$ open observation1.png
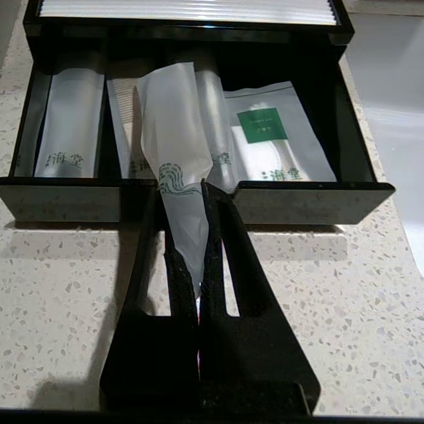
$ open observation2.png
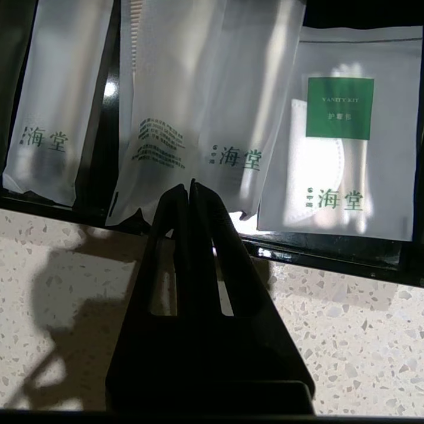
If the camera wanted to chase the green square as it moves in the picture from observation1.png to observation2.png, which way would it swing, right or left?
right
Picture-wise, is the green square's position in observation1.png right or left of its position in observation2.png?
left
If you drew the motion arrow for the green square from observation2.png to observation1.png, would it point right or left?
left
